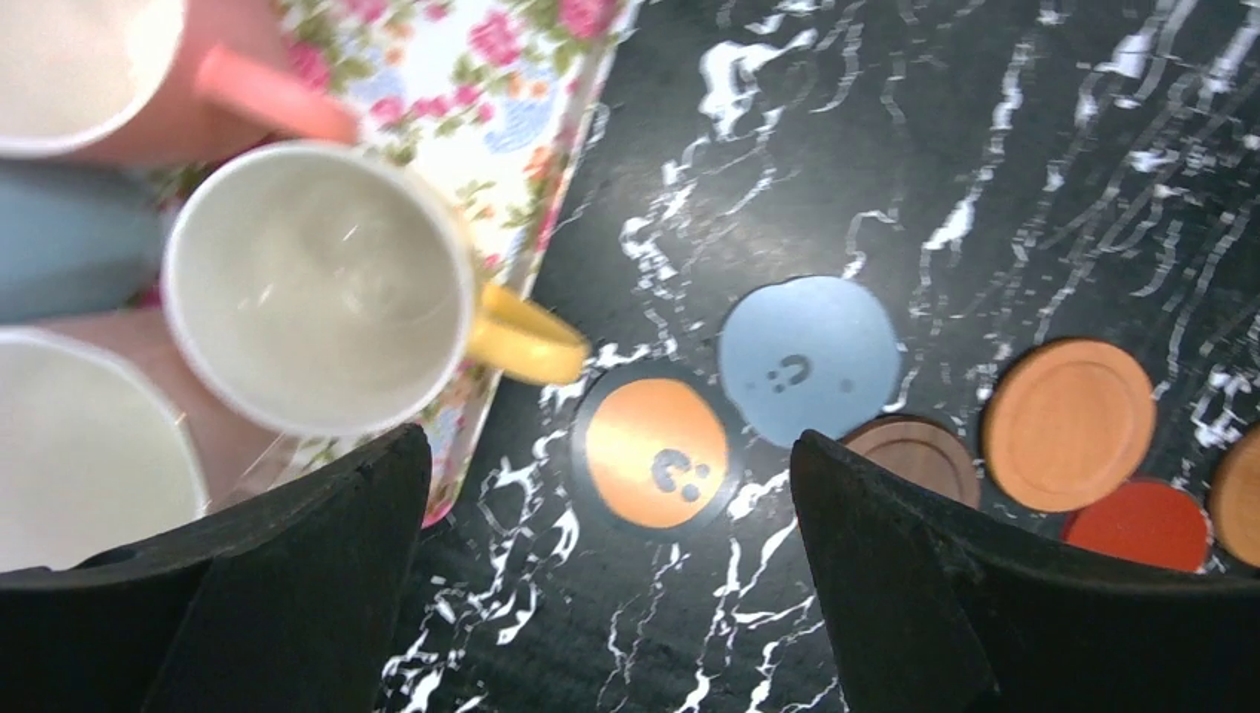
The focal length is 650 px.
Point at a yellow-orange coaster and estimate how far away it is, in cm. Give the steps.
Position in the image: (658, 464)
Endpoints: (580, 406), (734, 488)
Apparent size = √((734 - 580)² + (488 - 406)²) = 174 px
True size ≈ 8.6 cm
Depth = focal length · true size / apparent size = 650 · 8.6 / 174 = 32.1 cm
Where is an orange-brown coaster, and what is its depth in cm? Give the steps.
Position in the image: (1069, 419)
Endpoints: (1003, 489), (1132, 360)
Apparent size = √((1132 - 1003)² + (489 - 360)²) = 182 px
True size ≈ 9.0 cm
Depth = focal length · true size / apparent size = 650 · 9.0 / 182 = 32.1 cm
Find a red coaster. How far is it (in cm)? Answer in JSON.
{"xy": [1143, 526], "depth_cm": 34.1}
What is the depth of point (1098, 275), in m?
0.311
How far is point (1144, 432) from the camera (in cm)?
32.5
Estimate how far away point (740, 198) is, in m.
0.285
